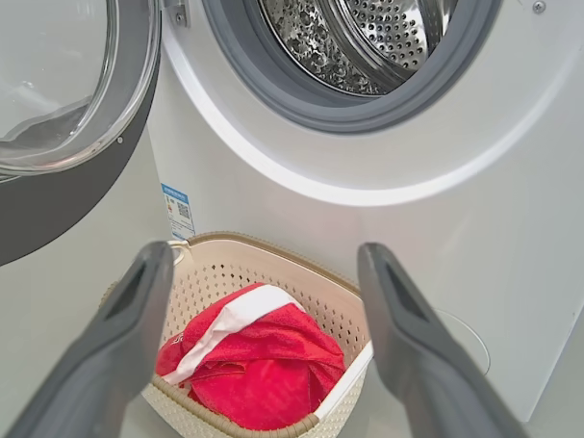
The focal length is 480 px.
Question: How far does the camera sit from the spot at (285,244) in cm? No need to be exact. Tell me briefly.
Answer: About 60cm.

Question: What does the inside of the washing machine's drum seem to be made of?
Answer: Shiny metal, probably stainless steel

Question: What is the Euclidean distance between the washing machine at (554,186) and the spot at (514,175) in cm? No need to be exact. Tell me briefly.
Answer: Around 3cm.

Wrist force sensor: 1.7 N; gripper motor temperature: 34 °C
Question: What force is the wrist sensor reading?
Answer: The wrist force sensor reads 1.7 N.

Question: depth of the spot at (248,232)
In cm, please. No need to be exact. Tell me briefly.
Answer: The depth is 63cm.

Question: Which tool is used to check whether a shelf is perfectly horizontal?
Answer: A spirit level is used to check whether a shelf is horizontal.

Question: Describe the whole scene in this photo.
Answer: A white front-loading washing machine stands with its round door open, showing a shiny perforated drum. Below it sits a beige basket holding red and white fabric. Two dark gripper fingers reach in from the bottom of the view.

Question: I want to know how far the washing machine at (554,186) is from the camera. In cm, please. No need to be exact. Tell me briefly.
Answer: Maybe 39cm.

